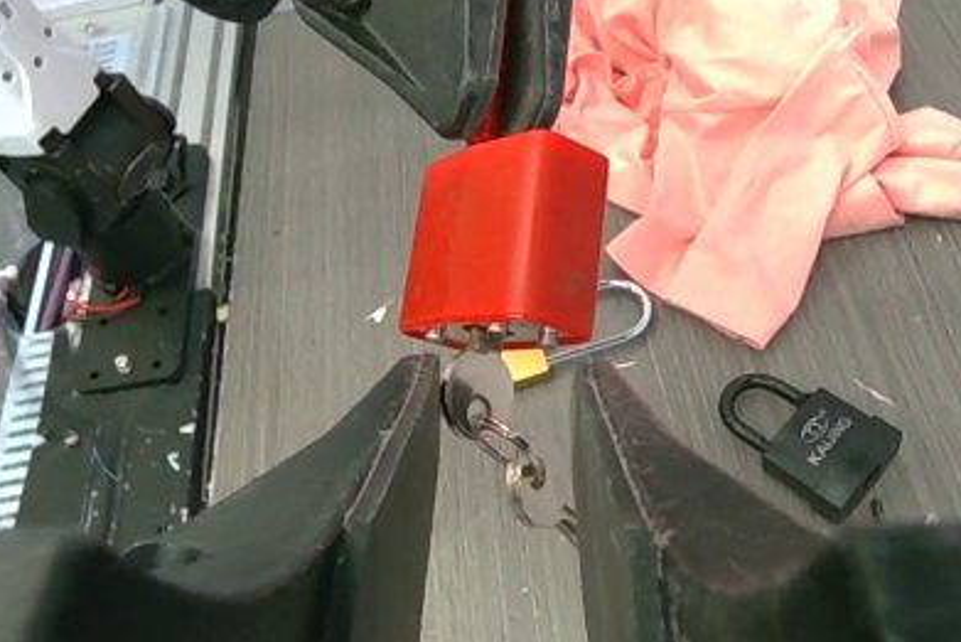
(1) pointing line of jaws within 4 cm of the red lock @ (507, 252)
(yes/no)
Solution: Yes.
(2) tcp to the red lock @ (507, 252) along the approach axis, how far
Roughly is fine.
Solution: 1 cm.
